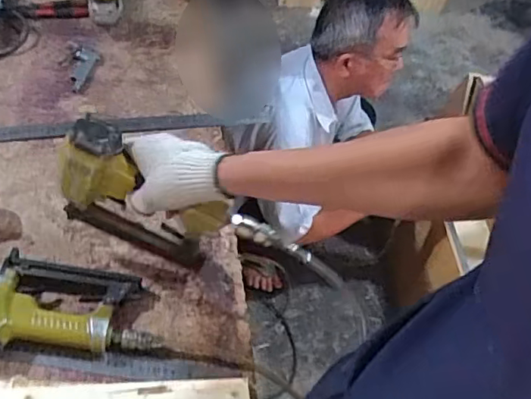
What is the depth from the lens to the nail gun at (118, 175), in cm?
65.0
